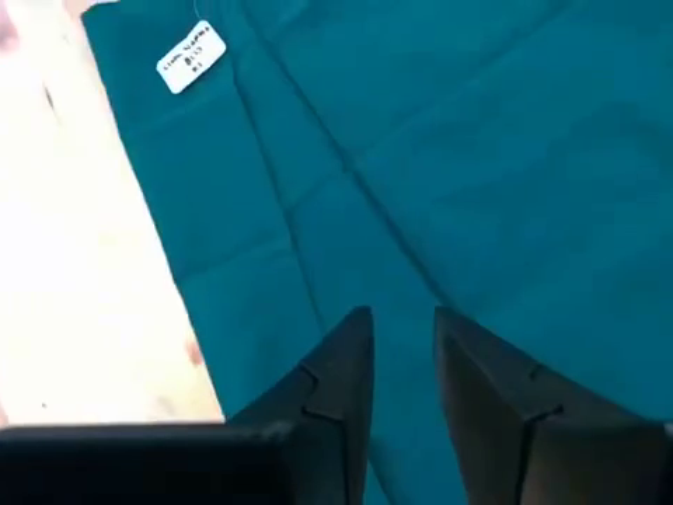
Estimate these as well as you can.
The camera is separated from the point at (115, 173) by 33.6 cm.
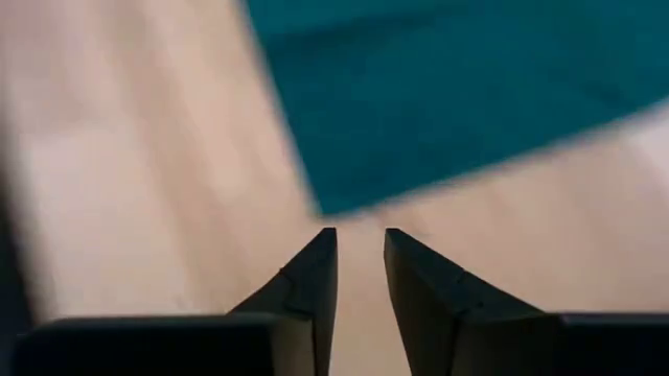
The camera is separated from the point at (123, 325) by 3.4 cm.
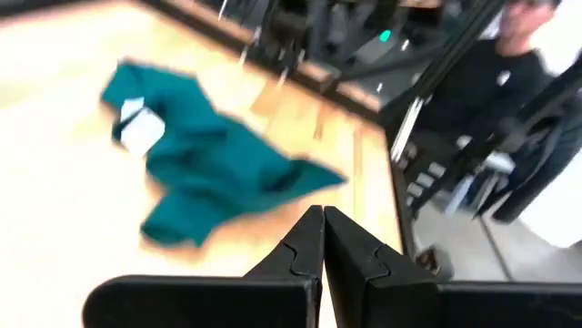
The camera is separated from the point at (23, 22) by 46.9 cm.
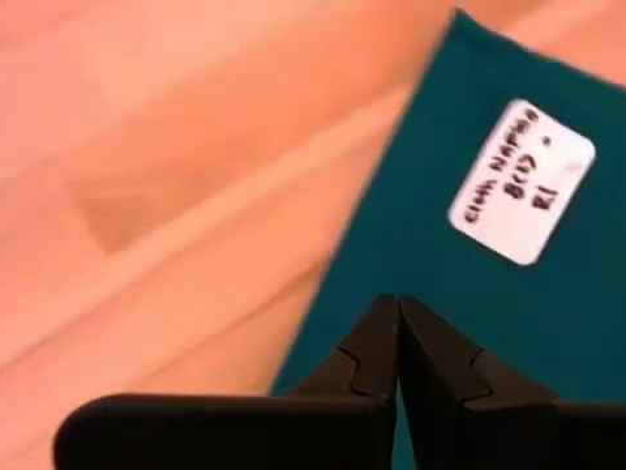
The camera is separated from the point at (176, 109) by 17.5 cm.
